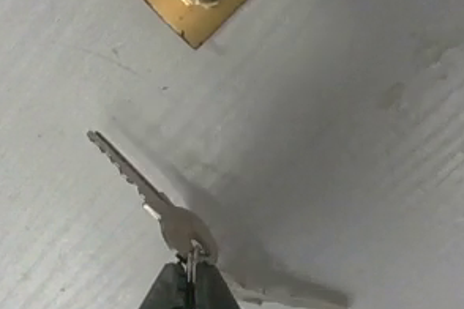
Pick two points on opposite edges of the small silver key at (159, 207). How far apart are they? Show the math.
Real size ≈ 4.6 cm
Edge pixels: (89, 138), (214, 262)
Size in the image = √((214 − 89)² + (262 − 138)²) = 176 px
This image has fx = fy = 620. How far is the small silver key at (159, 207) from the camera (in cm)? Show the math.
Depth = focal length × real size ÷ size in the image = 620 × 4.6 ÷ 176 = 16.2 cm
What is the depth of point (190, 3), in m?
0.131
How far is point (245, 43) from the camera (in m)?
0.142
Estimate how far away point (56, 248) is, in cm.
17.5
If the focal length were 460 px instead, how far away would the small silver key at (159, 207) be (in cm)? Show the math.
Depth = focal length × real size ÷ size in the image = 460 × 4.6 ÷ 176 = 12.0 cm
